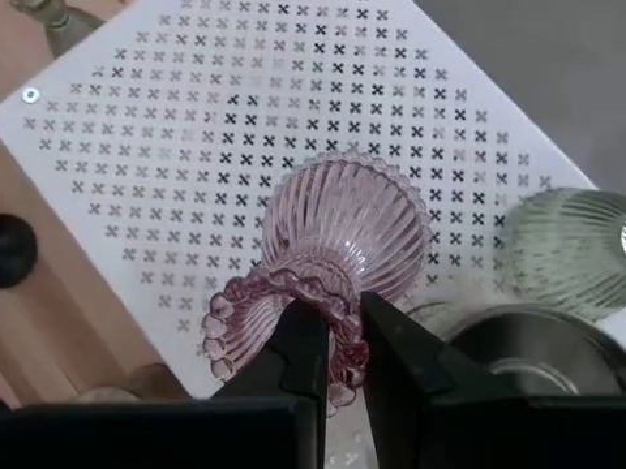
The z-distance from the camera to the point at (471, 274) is 8.6 inches.
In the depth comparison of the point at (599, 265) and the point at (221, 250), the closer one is the point at (599, 265).
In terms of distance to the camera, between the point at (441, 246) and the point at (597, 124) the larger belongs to the point at (597, 124).
